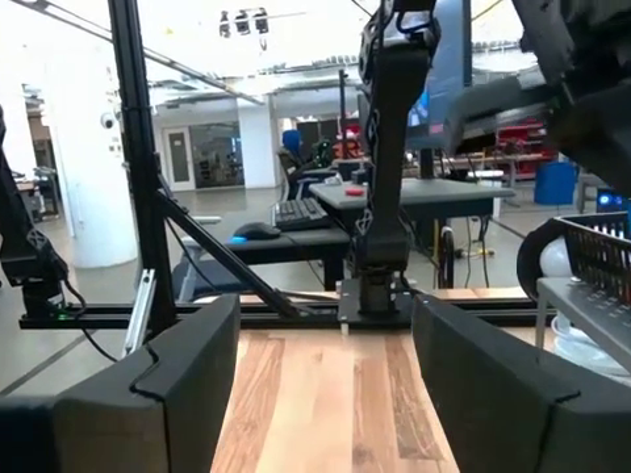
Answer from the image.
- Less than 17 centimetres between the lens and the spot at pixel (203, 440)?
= Yes
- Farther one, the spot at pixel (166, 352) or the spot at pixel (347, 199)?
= spot at pixel (347, 199)
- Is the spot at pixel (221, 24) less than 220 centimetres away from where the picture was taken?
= No
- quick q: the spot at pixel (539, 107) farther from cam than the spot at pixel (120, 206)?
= No
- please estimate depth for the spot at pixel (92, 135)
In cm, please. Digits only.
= 361.1
